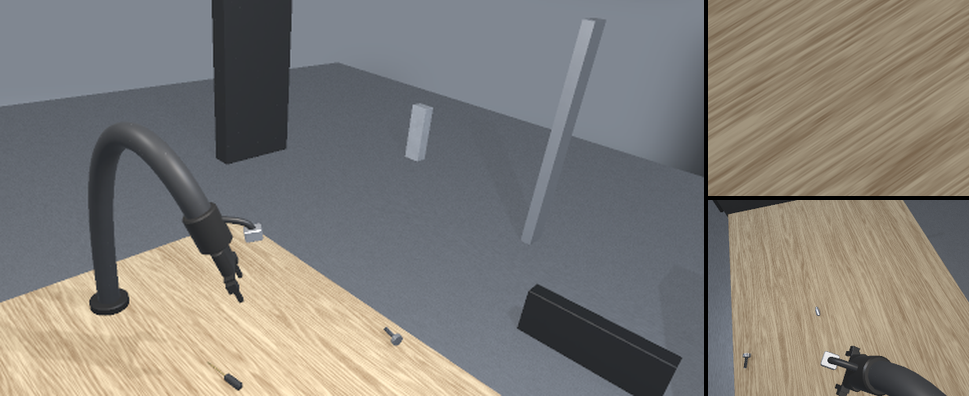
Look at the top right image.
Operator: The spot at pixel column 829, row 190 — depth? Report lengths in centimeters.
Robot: I'd say 32.9cm.
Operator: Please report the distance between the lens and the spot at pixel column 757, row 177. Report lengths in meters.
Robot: The camera is 0.331m from the spot at pixel column 757, row 177.
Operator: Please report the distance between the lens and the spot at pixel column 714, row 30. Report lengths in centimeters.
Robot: Roughly 35.2cm.
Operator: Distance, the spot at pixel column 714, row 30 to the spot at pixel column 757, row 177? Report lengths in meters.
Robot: ~0.110m
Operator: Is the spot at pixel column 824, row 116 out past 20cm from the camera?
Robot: Yes
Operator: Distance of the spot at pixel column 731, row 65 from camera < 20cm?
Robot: No
